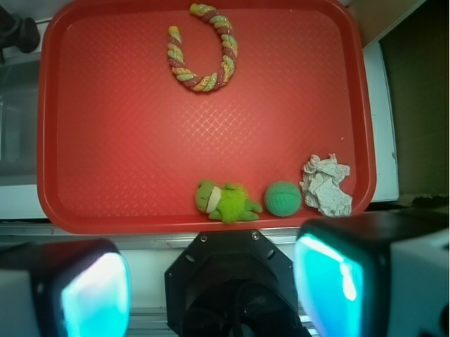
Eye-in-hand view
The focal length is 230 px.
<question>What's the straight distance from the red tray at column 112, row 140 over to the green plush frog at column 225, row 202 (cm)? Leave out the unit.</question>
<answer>15.5</answer>
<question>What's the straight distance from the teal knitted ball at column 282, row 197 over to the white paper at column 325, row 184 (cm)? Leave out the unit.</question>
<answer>5.0</answer>
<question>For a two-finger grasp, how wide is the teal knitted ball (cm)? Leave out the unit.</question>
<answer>4.1</answer>
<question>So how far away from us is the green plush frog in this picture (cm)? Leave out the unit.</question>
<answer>25.1</answer>
